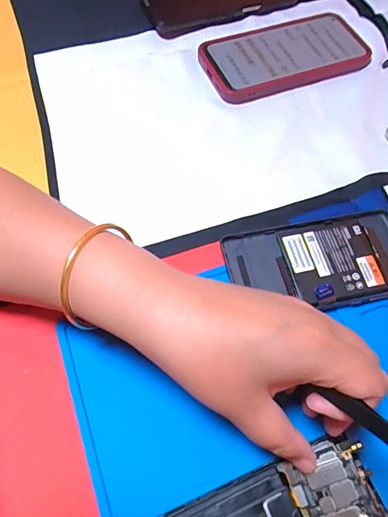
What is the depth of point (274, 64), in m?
0.393
